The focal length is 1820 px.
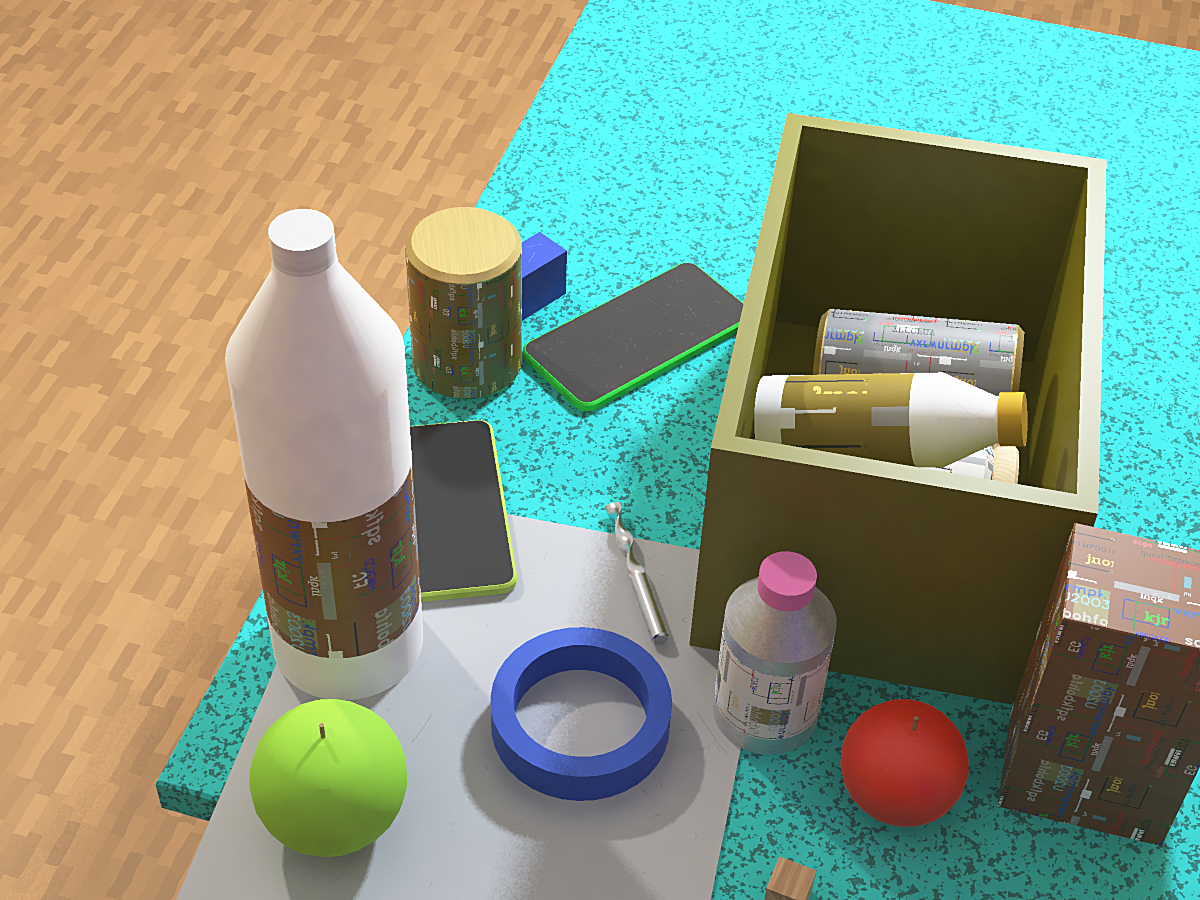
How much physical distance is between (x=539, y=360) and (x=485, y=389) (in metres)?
0.05

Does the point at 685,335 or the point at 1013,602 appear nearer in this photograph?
the point at 1013,602

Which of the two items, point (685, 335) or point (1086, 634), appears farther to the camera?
point (685, 335)

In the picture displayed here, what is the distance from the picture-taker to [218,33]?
2.89 metres

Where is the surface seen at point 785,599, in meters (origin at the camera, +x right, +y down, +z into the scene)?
(0.096, 0.078, 0.944)

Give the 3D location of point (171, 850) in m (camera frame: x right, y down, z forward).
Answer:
(-0.444, 0.415, 1.881)

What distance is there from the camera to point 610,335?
1244 millimetres

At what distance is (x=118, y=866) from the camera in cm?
186.7

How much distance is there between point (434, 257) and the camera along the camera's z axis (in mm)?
1140

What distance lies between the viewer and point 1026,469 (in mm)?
1174

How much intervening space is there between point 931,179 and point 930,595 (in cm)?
29.7

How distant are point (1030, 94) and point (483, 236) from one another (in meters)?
0.55

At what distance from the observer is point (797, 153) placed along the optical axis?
1144 mm

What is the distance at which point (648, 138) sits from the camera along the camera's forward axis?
141.1cm

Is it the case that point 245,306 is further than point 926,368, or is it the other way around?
point 245,306

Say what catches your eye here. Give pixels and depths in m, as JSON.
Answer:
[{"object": "can", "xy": [465, 302], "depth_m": 1.141}, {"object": "bottle", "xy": [888, 416], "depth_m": 0.996}]

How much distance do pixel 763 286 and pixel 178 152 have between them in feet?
5.98

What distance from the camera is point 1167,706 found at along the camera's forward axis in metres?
0.91
